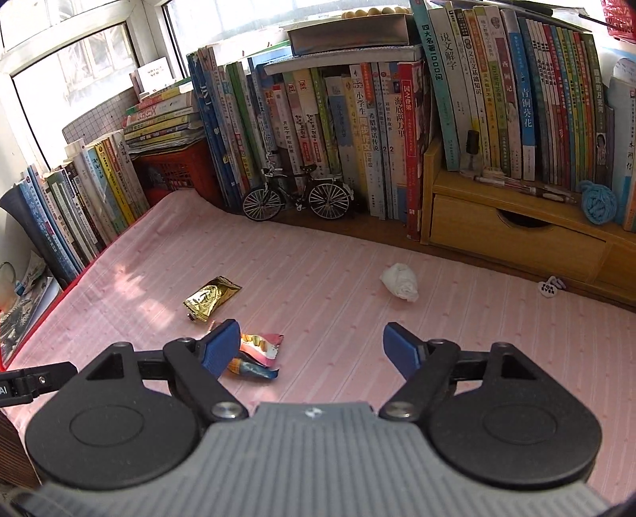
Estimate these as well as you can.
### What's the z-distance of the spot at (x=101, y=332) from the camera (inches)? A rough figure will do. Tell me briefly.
Looking through the camera, the spot at (x=101, y=332) is about 14 inches away.

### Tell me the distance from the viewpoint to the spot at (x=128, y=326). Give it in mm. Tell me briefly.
The distance from the camera to the spot at (x=128, y=326) is 360 millimetres.

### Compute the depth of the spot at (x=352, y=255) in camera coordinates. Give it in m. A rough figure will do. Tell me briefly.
The spot at (x=352, y=255) is at a depth of 0.39 metres.

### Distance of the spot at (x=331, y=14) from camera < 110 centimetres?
yes

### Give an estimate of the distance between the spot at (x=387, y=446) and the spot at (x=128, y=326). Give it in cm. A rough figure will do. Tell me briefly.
The distance of the spot at (x=387, y=446) from the spot at (x=128, y=326) is about 43 centimetres.

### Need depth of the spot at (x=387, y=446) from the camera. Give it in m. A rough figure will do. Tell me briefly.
From where the picture was taken, the spot at (x=387, y=446) is about 0.05 metres away.

